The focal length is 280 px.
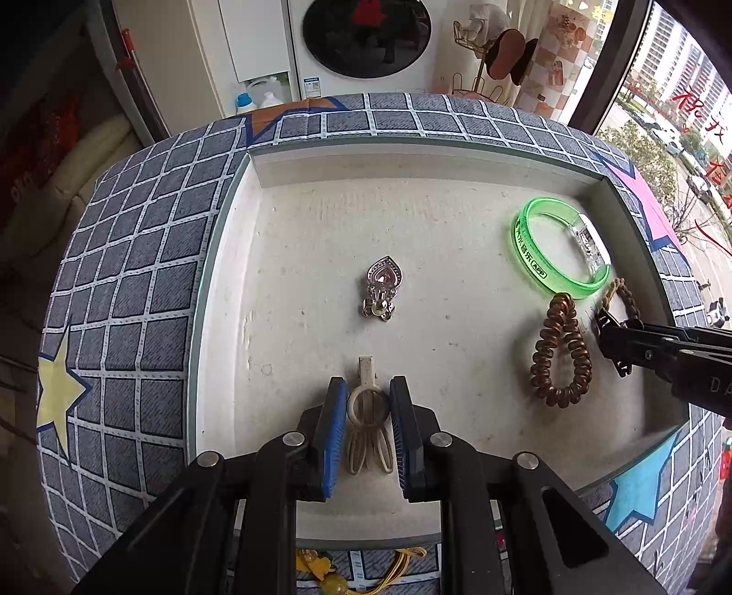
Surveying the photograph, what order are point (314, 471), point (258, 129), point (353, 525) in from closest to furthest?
point (314, 471) → point (353, 525) → point (258, 129)

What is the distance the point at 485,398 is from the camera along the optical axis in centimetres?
12.7

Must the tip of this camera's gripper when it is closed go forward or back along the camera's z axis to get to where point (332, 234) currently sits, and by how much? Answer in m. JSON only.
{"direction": "forward", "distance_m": 0.032}

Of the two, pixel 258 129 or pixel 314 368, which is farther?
pixel 258 129

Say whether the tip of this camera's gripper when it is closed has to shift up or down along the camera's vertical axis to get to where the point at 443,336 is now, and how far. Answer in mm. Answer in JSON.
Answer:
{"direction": "up", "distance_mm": 23}

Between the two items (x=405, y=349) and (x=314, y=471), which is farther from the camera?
(x=405, y=349)

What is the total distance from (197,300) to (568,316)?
0.634 ft

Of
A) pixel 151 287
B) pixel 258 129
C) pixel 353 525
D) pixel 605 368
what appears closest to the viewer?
pixel 353 525

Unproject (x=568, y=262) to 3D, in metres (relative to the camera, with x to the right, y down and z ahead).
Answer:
(0.137, -0.034, 0.157)

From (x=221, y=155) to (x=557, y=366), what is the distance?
307 mm

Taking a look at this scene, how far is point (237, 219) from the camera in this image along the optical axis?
0.15 metres

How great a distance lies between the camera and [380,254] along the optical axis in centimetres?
15.7

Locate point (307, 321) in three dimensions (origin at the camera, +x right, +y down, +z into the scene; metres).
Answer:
(-0.031, 0.005, 0.142)

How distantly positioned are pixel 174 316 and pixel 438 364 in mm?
157

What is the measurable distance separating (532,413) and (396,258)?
0.11 metres

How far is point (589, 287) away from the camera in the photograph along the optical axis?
13.3 cm

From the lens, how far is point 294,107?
223 mm

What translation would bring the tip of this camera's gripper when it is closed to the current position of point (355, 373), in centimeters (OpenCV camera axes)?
(-0.6, -0.6, 0.2)

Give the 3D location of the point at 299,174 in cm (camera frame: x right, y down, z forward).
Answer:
(-4.7, -9.4, 17.2)

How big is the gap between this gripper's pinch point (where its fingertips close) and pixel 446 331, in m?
0.05

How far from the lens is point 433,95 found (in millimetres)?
232

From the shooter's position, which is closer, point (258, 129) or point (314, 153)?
point (314, 153)

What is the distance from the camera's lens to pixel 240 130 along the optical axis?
0.705 ft

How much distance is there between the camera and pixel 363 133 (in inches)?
8.18

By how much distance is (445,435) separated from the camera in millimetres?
77

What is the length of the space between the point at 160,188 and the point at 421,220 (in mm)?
238

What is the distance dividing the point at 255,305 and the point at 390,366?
0.08m
